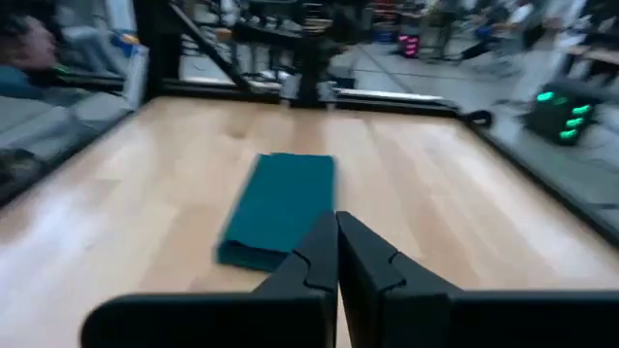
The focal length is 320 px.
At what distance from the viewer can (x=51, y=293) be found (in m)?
0.26

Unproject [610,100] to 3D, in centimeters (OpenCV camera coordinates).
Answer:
(262.5, -63.8, 272.8)

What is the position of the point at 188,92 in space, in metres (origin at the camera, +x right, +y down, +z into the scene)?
(-0.283, -0.189, 0.730)

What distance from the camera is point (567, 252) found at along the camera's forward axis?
1.213 feet

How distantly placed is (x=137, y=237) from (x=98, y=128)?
0.31 meters

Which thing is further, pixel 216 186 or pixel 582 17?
pixel 582 17

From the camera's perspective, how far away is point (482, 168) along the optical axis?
54.7cm

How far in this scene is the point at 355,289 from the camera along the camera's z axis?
0.08 meters

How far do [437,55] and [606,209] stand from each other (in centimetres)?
395.4

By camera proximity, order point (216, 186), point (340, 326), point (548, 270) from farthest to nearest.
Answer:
1. point (216, 186)
2. point (548, 270)
3. point (340, 326)

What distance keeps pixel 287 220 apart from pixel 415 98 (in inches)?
23.67

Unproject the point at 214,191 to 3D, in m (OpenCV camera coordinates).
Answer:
(-0.125, 0.022, 0.414)

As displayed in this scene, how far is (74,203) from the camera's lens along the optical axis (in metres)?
0.36

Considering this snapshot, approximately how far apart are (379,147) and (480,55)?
219.37 inches

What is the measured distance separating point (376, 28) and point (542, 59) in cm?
527.5

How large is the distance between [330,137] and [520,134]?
3350mm

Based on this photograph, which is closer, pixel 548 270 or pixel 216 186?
pixel 548 270

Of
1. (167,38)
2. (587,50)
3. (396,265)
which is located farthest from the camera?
(587,50)

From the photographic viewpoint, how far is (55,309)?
0.818ft

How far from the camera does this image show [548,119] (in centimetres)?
307.7

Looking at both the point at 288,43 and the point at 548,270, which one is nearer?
the point at 548,270

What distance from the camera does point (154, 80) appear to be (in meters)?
0.71

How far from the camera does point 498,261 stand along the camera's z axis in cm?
34.7
